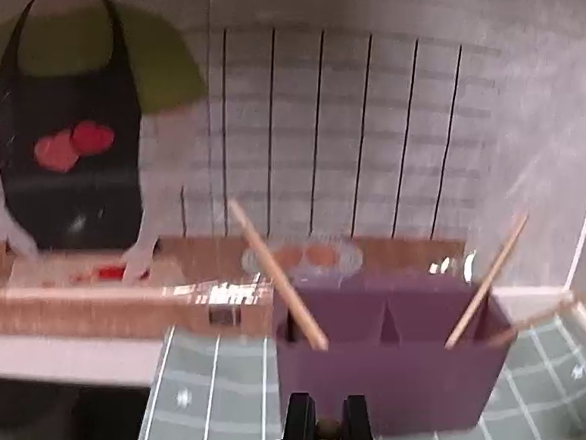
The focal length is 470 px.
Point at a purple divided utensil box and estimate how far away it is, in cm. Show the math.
Location: (388, 328)
Opposite edges: (392, 276), (392, 433)
Size in the image = 433 - 276 = 157 px
True size ≈ 13.6 cm
Distance = focal length · true size / size in the image = 470 · 13.6 / 157 = 40.7 cm
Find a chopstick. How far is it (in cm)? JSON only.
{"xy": [299, 310], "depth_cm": 36.9}
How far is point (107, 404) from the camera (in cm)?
38.7
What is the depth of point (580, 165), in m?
0.43
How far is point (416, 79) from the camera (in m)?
0.38
